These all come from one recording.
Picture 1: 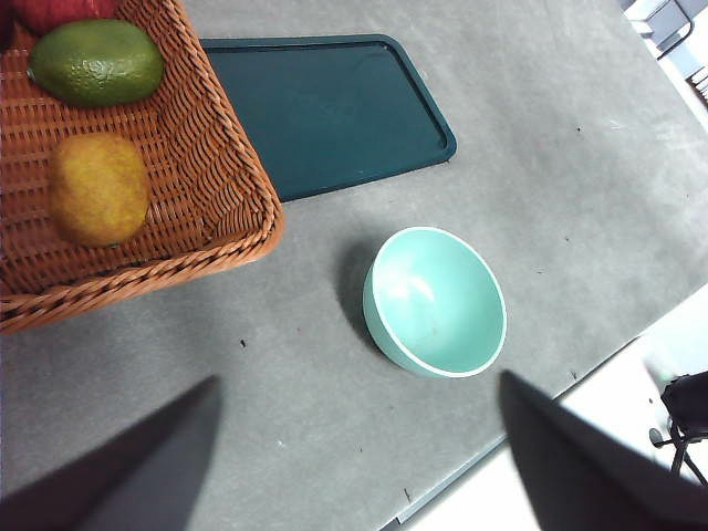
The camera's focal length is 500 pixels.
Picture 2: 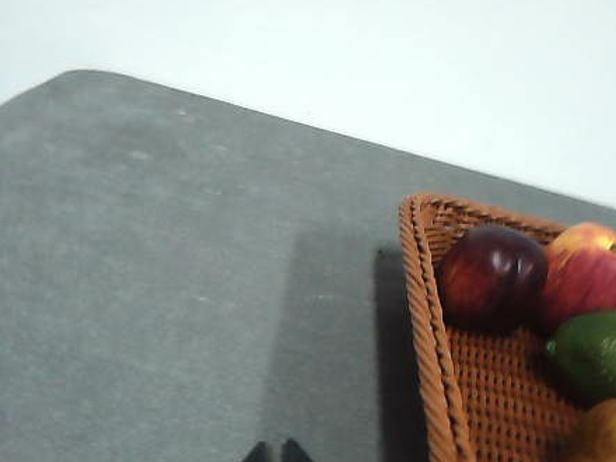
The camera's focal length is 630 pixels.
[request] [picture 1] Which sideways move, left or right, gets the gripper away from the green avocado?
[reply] Right
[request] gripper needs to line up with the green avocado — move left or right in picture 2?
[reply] Right
